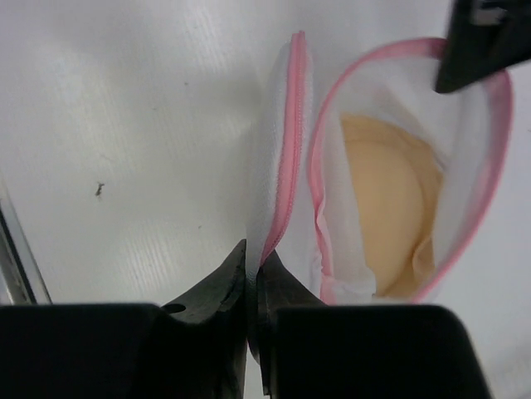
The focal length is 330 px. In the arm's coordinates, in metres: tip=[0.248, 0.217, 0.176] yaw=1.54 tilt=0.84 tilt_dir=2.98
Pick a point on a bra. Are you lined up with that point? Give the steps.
Bra: at (390, 208)
Going straight down, the gripper lands at: (237, 216)
Error right in the picture ≈ 0.146 m
Error up in the picture ≈ 0.005 m
Picture right, in the arm's axes = (cos(yaw), sin(yaw)) = (cos(1.54), sin(1.54)) = (0.031, 1.000)
Picture up, in the arm's axes = (-sin(yaw), cos(yaw)) = (-1.000, 0.031)
Move = error right * picture right + error up * picture up = 0.146 * (0.031, 1.000) + 0.005 * (-1.000, 0.031) = (0.000, 0.146) m
Target = tip + move = (0.248, 0.217) + (0.000, 0.146) = (0.248, 0.363) m
Distance to move = sqrt(0.000^2 + 0.146^2) = 0.146 m
Lined up (within 0.02 m)? 0.146 >= 0.02, so no
